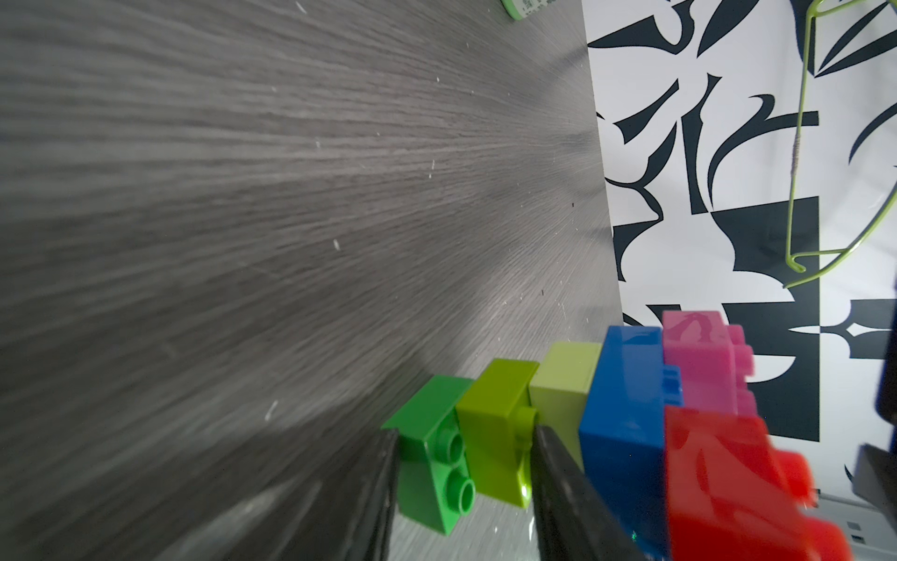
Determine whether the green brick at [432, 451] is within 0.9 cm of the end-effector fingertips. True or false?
false
